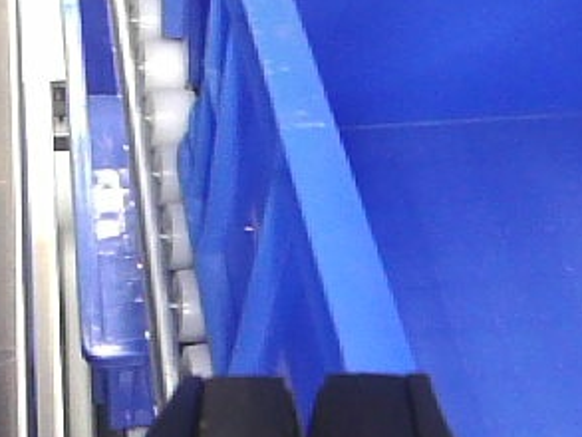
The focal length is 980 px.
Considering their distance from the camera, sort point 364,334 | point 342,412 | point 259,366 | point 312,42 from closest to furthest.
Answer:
1. point 342,412
2. point 364,334
3. point 259,366
4. point 312,42

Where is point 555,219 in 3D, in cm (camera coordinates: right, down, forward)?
(12.2, 0.0, 45.6)

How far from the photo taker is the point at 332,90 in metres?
0.45

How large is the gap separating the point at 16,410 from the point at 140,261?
128mm

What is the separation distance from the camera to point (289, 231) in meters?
0.25

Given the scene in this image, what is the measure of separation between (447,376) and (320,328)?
190mm

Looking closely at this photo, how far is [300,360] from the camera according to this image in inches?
9.90

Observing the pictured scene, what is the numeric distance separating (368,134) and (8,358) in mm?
201

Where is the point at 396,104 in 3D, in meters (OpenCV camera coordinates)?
(0.050, -0.055, 0.467)

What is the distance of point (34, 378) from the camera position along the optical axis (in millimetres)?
363

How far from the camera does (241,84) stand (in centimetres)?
31.1

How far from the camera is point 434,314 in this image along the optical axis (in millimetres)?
417

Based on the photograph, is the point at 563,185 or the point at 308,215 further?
the point at 563,185

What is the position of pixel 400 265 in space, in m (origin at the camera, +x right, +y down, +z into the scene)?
(0.047, 0.020, 0.429)

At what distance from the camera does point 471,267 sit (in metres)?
0.43

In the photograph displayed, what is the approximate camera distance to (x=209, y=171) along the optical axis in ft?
1.30

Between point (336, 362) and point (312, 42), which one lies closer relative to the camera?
point (336, 362)

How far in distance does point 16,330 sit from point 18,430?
0.04 m

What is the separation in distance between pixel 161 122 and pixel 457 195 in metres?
0.15

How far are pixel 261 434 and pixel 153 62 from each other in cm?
41.1

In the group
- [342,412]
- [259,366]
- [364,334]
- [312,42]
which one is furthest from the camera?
[312,42]

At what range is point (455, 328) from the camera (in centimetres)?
41.5
